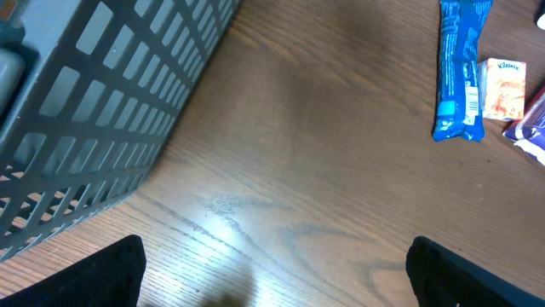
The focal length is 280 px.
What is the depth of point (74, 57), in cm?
12.8
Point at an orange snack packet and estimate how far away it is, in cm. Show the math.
Position in the image: (502, 73)
Edges: (502, 60), (502, 119)
Span in pixels = 119 - 60 = 59 px
True span ≈ 7.7 cm
Depth = focal length × true span / span in pixels = 280 × 7.7 / 59 = 36.5 cm
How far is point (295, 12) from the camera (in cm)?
37.6
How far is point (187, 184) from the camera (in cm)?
36.0
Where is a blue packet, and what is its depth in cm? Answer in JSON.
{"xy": [464, 13], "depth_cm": 35.7}
